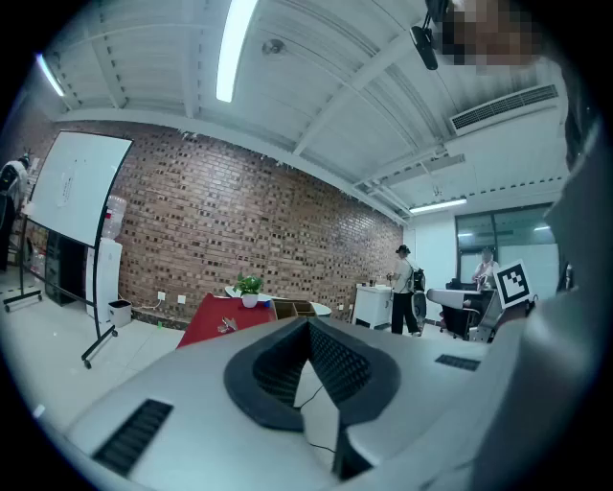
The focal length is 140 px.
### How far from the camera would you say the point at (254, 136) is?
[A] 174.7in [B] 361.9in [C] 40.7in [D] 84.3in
D

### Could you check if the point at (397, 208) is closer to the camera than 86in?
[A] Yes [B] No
B

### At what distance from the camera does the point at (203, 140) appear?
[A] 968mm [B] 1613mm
B

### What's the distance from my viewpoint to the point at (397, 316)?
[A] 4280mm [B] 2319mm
B

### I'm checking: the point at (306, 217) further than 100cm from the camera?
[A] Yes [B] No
A

